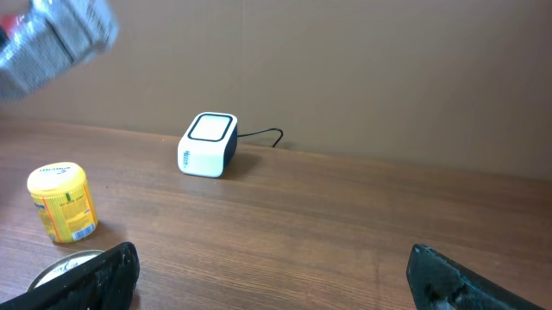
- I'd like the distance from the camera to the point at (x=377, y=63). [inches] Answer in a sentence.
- The point at (x=377, y=63) appears at a camera distance of 21.7in.
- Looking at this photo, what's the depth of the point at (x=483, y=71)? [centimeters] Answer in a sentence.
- The point at (x=483, y=71) sits 52.0cm from the camera.
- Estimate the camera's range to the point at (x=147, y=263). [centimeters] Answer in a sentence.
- Looking through the camera, the point at (x=147, y=263) is about 33.1cm away.
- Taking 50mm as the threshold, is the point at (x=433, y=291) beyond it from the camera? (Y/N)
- Y
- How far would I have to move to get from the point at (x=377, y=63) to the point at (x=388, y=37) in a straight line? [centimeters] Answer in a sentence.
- Measured point to point, the point at (x=377, y=63) and the point at (x=388, y=37) are 5.0cm apart.
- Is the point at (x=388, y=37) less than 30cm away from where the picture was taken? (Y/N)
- N
